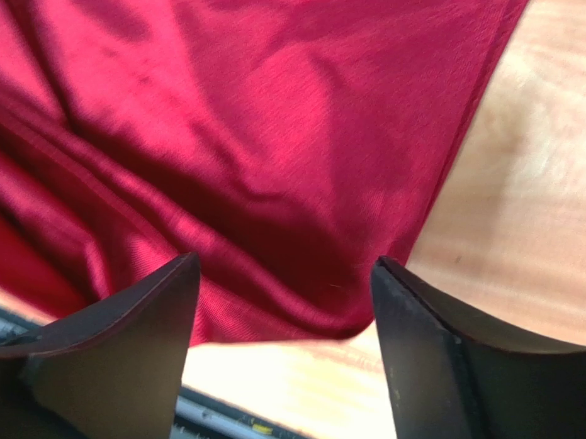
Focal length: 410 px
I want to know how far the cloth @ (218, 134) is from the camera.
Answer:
6.6 inches
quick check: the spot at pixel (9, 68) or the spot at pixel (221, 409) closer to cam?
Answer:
The spot at pixel (9, 68)
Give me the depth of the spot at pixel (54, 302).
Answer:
8.9 inches
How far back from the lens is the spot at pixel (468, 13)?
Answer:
4.9 inches
